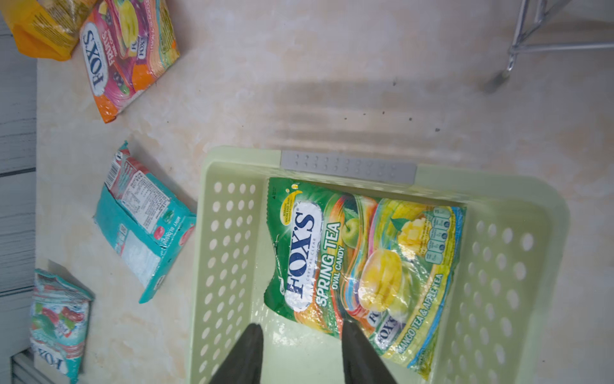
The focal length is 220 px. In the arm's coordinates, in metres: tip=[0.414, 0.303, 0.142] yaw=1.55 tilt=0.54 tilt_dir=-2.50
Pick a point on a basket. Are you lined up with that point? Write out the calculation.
Basket: at (515, 232)
Spot straight below the gripper: (343, 262)
Offset right in the image ≈ 0.101 m
Offset up in the image ≈ 0.035 m
Image right, in the arm's axes = (cos(yaw), sin(yaw)) = (cos(1.55), sin(1.55)) = (0.021, 1.000)
Image up, in the arm's axes = (-sin(yaw), cos(yaw)) = (-1.000, 0.021)
Move = offset right · image right + offset up · image up = 0.101 · (0.021, 1.000) + 0.035 · (-1.000, 0.021) = (-0.033, 0.102) m
Target = tip + move = (0.414, 0.303) + (-0.033, 0.102) = (0.381, 0.405) m
Length of the move = √((-0.033)² + 0.102²) = 0.107 m
Lined up (within 0.02 m)? 0.107 ≥ 0.02, so no
